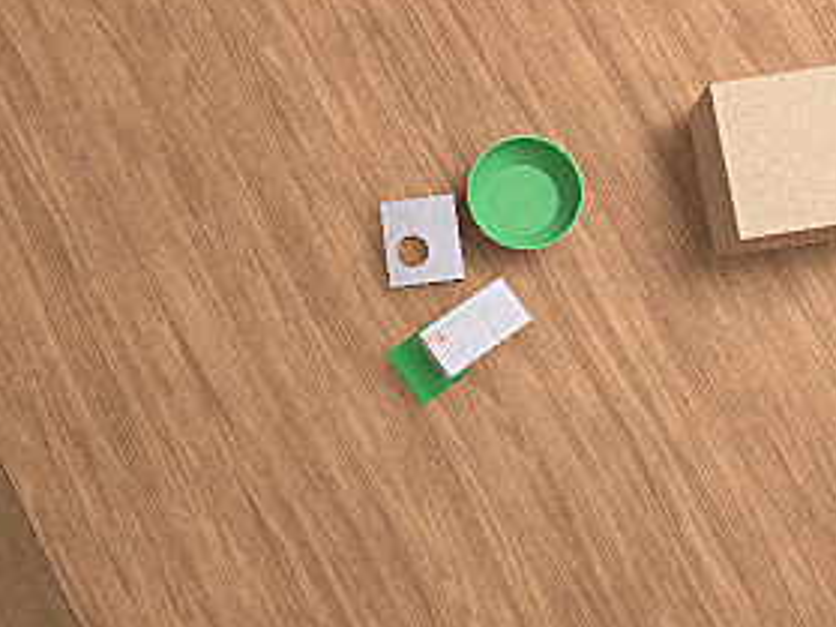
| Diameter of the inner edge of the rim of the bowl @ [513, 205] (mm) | 85 millimeters |
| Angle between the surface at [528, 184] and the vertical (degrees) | 89° |
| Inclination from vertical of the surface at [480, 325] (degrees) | 81° |
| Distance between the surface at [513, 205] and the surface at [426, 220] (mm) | 70 millimeters |
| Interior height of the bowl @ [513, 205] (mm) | 25 millimeters |
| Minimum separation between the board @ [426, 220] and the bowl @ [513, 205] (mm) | 13 millimeters |
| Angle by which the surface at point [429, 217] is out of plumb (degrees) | 90° |
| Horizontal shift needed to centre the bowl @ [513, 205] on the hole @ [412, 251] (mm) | 96 millimeters |
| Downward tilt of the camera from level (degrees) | 83° |
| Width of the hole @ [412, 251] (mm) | 25 millimeters |
